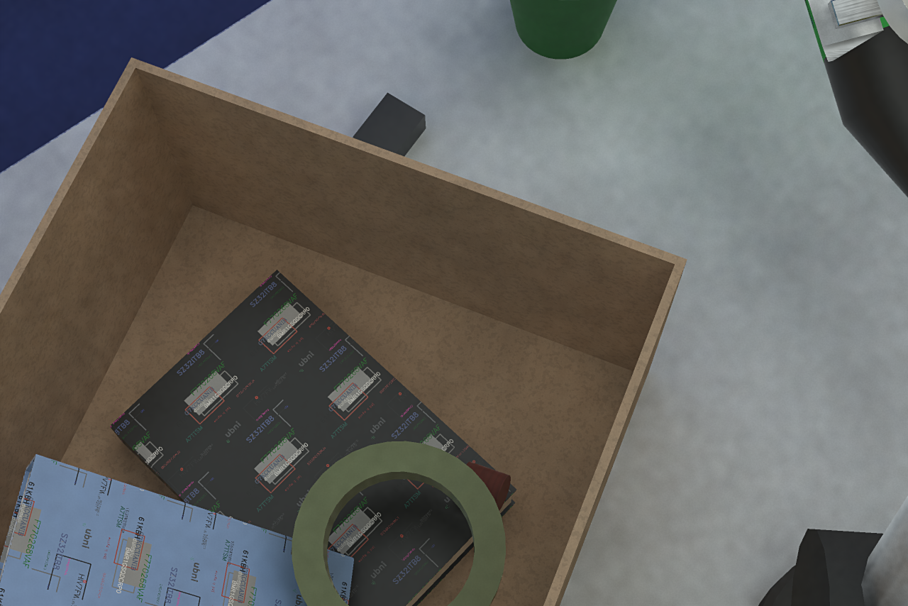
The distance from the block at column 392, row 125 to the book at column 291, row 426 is 20.5 cm.
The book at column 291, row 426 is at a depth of 83.8 cm.
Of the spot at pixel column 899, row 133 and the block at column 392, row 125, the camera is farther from the block at column 392, row 125.
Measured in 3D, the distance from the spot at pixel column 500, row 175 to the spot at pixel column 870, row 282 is 23.3 cm.
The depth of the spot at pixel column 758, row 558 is 84.2 cm.
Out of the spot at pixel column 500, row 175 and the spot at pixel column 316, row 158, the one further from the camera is the spot at pixel column 500, row 175.
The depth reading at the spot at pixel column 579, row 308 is 82.3 cm.
